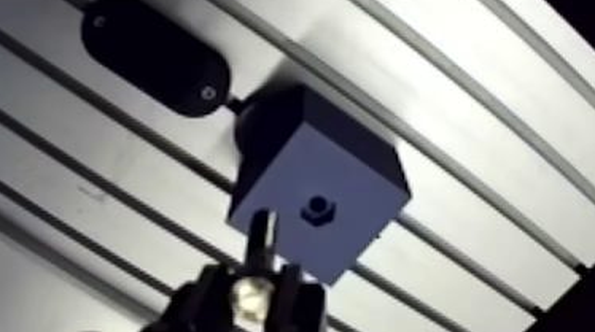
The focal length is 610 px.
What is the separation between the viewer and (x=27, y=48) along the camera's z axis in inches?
14.81

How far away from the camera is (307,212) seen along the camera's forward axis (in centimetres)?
34.0

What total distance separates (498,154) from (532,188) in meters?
0.038

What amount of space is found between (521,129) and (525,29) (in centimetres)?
7.0

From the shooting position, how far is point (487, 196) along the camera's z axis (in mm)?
416

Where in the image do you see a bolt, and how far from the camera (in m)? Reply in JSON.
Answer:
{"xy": [260, 254], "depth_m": 0.186}

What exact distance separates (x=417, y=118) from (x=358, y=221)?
9.0 centimetres

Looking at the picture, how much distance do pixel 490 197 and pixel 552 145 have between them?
0.194 ft

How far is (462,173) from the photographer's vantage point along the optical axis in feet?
1.344

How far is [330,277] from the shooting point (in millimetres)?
351

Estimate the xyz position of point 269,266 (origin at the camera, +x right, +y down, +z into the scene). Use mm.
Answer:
(-9, 30, 183)

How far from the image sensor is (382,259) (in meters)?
0.428

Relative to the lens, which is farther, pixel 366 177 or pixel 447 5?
pixel 447 5

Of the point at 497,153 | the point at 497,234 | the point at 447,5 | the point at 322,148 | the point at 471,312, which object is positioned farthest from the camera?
the point at 471,312

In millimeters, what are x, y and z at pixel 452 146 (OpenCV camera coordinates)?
(101, -13, 392)

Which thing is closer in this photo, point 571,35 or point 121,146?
point 571,35

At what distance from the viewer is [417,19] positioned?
0.359m

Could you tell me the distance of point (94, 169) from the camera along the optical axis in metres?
0.403
